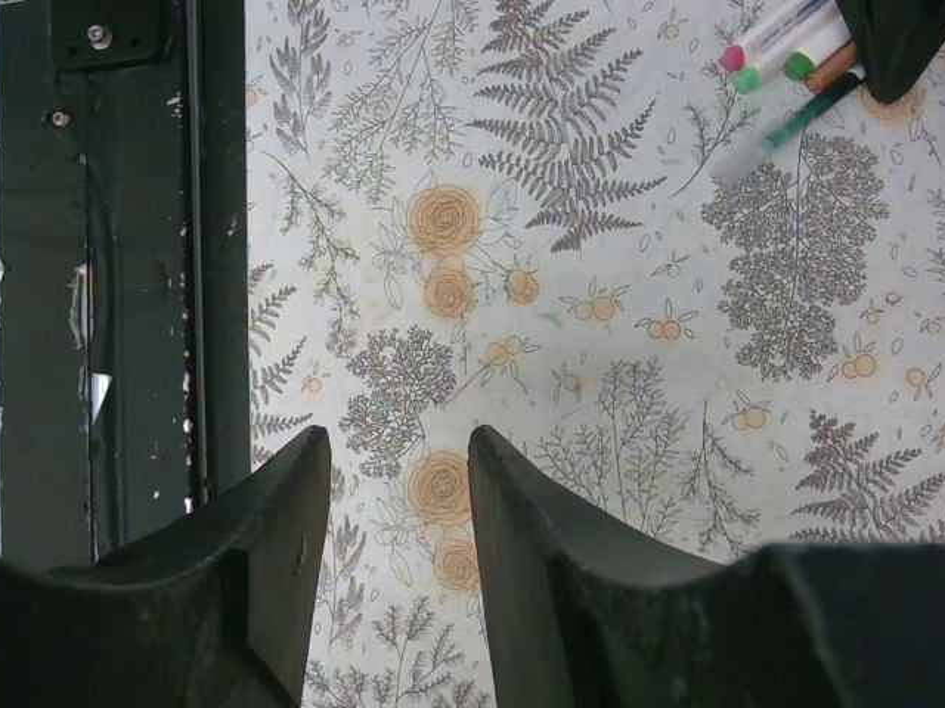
**Question:** Which lateral direction decreases the gripper's distance from the pink marker @ <758, 36>?
**Answer:** right

**Question:** left or right: which way must the green pen @ <780, 132> be moved to line up with the gripper?
**Answer:** left

**Question:** Advancing 60 cm: do the gripper fingertips pass the pink marker @ <758, 36>? Answer yes or no.
**Answer:** yes

